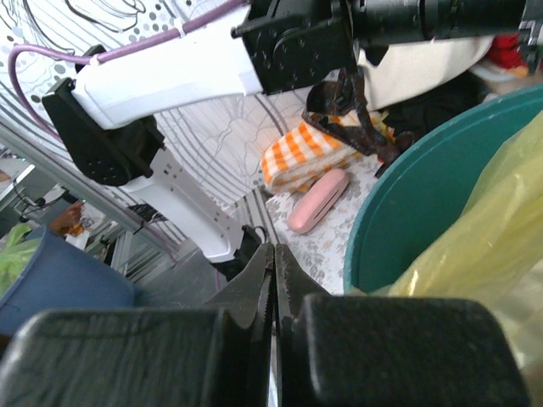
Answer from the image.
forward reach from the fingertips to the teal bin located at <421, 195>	0.10m.
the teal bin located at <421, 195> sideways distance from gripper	Right: 0.12m.
